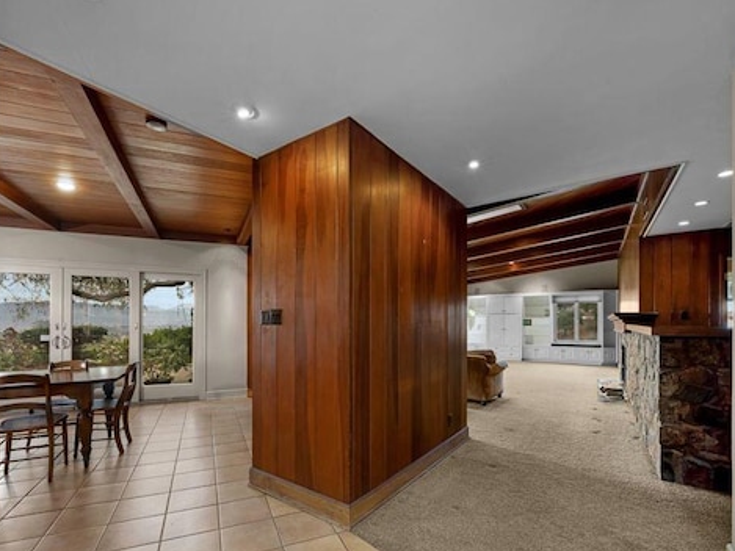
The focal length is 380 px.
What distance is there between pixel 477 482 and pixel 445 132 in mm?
2693

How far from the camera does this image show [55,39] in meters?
1.67

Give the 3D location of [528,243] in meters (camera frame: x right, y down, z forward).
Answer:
(2.98, -0.57, 7.30)

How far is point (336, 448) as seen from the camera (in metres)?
2.42

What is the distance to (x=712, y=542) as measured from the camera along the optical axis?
89.0 inches

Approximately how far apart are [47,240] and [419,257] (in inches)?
209

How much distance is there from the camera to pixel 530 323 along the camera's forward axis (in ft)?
39.0

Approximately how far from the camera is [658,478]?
3.17 meters

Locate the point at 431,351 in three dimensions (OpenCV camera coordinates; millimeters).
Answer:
(567, 699, 3434)

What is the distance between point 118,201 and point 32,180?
85 cm

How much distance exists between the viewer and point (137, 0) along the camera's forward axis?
4.89 feet

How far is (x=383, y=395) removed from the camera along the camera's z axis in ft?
8.87

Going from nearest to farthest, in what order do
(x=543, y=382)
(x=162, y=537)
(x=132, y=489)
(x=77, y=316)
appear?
(x=162, y=537), (x=132, y=489), (x=77, y=316), (x=543, y=382)

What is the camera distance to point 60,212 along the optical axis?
16.0ft

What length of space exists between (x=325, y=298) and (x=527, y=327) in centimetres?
1079

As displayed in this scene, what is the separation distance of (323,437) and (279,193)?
1781mm

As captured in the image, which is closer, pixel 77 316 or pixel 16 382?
pixel 16 382

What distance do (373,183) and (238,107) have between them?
100 cm

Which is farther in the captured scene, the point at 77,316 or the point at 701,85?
the point at 77,316

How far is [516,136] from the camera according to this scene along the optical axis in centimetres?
275

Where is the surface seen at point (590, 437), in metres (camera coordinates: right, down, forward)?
(2.44, 1.81, 4.25)

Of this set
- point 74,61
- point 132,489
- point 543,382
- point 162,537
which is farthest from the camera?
point 543,382

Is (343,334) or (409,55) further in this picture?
(343,334)
